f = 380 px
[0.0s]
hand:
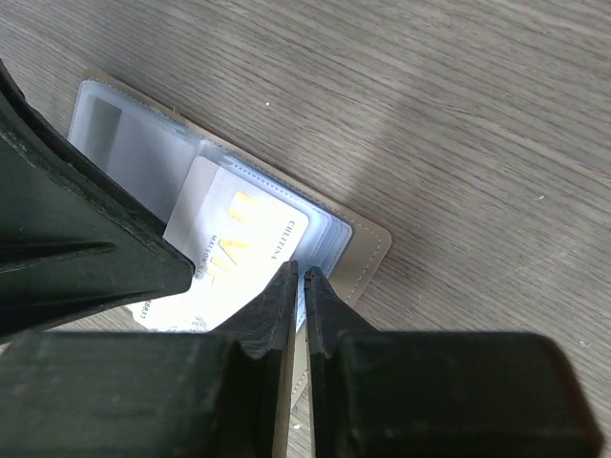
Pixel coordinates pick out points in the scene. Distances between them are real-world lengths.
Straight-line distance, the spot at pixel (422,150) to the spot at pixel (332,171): 3.4 cm.
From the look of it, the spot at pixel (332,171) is 14.7 cm from the camera.
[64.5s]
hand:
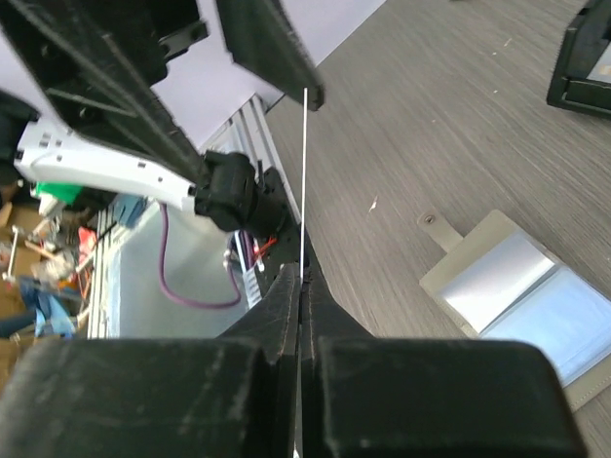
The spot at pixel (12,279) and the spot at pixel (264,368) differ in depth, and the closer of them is the spot at pixel (264,368).
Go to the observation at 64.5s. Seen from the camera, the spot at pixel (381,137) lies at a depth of 50.6 cm.
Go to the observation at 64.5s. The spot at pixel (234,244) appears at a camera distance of 61.9 cm.
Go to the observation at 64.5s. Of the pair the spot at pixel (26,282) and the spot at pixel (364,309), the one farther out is the spot at pixel (26,282).
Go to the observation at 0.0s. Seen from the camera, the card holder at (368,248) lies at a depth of 14.7 cm.
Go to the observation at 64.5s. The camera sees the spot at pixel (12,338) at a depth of 236.7 cm.
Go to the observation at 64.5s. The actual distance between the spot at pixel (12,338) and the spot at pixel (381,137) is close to 279.3 cm.
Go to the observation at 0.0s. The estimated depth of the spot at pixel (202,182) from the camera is 15.2 cm.
